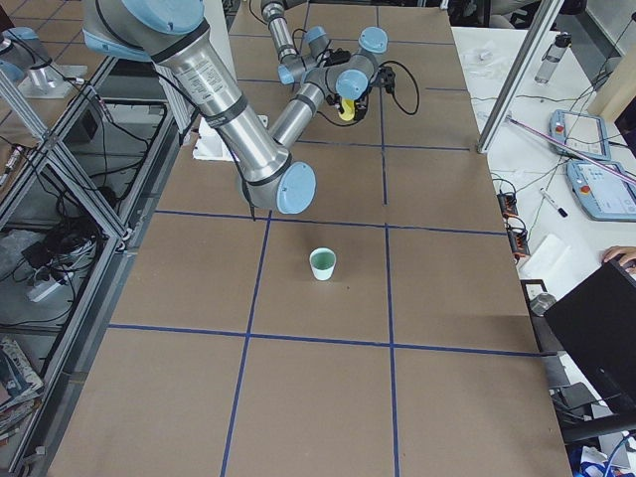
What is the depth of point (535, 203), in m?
1.43
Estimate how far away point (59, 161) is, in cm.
161.3
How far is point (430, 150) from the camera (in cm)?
144.7
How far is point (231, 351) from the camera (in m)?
1.00
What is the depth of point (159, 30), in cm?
56.0
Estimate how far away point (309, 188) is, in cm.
84.4
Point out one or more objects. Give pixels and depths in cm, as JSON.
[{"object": "aluminium side frame rack", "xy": [78, 189], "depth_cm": 175.9}, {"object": "black laptop computer", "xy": [594, 324], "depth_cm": 83.1}, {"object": "stack of magazines", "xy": [21, 388], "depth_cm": 152.2}, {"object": "aluminium frame post", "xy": [548, 17], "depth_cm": 101.5}, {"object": "clear water bottle", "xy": [552, 58], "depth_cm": 182.6}, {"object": "white power strip", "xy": [35, 294], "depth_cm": 186.4}]
